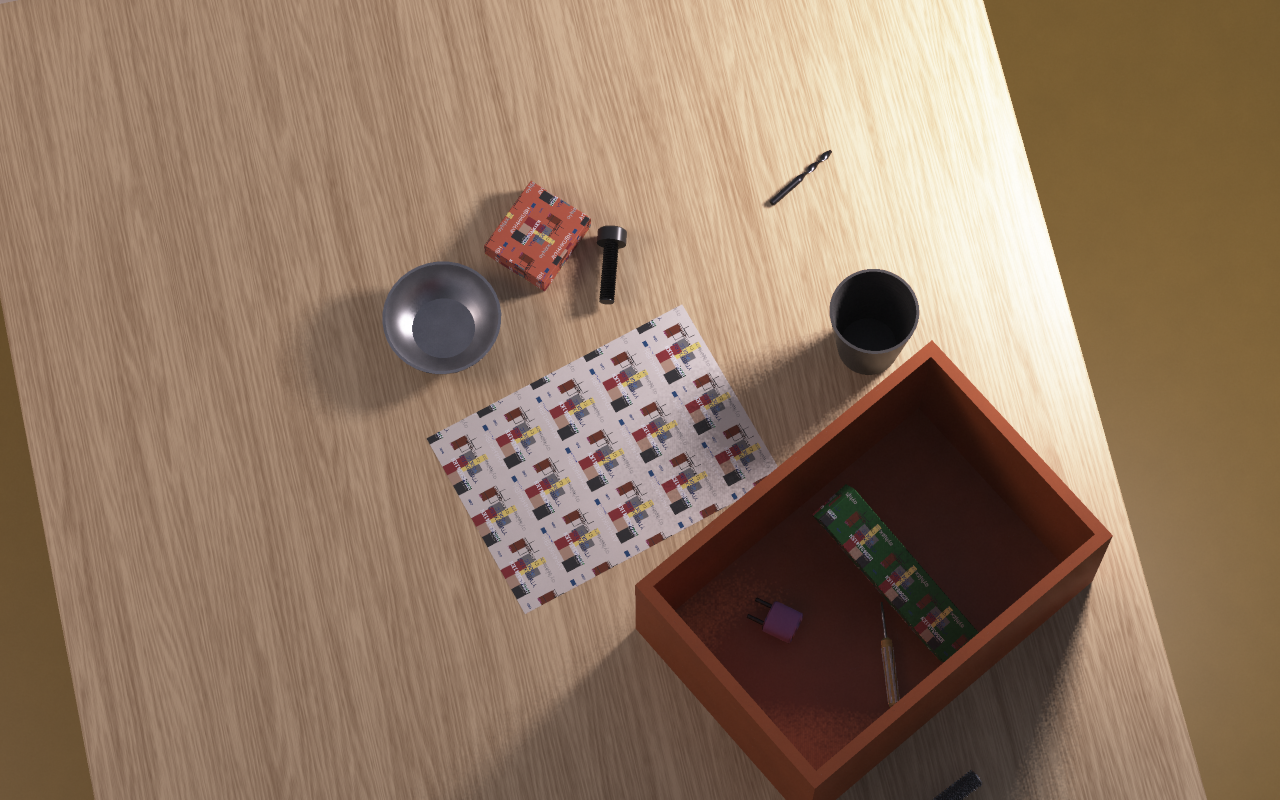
Find the depth of the box near [895, 573]. [metres]
Answer:
I'd estimate 3.64 m.
How far from the camera would you say the screwdriver near [889, 665] is (metres)?
Answer:
That's 3.68 m.
Give an estimate of the distance between the screwdriver near [889, 665] and the cup near [872, 319]. [metres]
Answer:
roughly 0.37 m
what is distance between the box near [895, 573] and the surface at [846, 517]
[metres]
Answer:
It's about 0.08 m.
Between the surface at [1116, 417] and the surface at [843, 759], which is further from where the shot was taken?
Answer:
The farther one is the surface at [1116, 417].
How far does the cup near [872, 319] lie from the point of view of this shot (metres)?
Answer:
About 3.80 m.
The surface at [348, 539] from the surface at [843, 759], distance (metres)?
Answer:
My estimate is 0.58 m.
How much distance separates the camera from the surface at [1113, 763] (metres)?
Answer:
The depth is 3.67 m.
